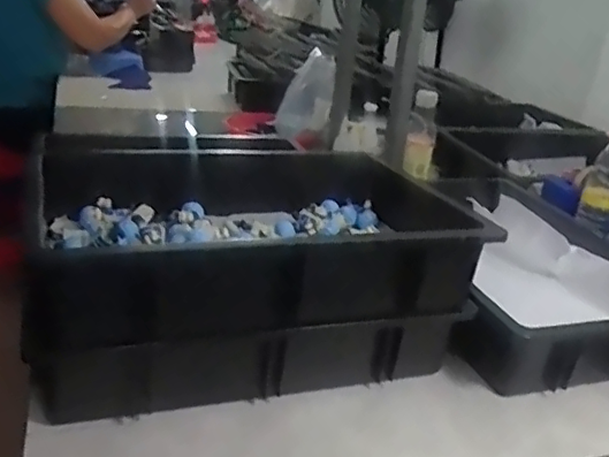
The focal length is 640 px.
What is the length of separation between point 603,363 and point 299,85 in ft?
3.204

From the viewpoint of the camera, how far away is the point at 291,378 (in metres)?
0.641

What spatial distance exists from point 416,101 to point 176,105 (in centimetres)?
107.2

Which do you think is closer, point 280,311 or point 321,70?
point 280,311

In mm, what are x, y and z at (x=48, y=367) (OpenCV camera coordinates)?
(-220, 120, 549)

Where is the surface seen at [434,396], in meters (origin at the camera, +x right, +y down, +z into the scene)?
(0.137, 0.178, 0.681)

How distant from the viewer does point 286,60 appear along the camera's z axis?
1.918 metres

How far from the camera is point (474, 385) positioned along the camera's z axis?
71.0 cm

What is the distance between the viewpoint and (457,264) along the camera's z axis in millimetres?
633

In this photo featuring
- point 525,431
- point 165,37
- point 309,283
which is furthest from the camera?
point 165,37

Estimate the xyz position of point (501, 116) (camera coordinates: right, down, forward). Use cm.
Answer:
(52.8, -29.9, 173.1)

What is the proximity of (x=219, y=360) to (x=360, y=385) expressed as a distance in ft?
0.538

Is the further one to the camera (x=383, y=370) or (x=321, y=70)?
(x=321, y=70)

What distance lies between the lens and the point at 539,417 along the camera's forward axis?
695 millimetres

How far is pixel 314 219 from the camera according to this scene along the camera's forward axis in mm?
809

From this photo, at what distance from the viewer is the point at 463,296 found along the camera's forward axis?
0.672 m

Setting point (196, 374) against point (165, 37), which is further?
point (165, 37)

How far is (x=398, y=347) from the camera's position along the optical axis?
671 mm

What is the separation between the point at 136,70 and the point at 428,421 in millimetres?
1915

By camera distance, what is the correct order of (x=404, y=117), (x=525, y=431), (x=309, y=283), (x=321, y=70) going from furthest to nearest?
(x=321, y=70)
(x=404, y=117)
(x=525, y=431)
(x=309, y=283)

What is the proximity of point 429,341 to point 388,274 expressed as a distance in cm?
11.9

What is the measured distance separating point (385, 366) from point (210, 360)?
192 millimetres

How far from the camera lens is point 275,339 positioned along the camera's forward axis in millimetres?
605
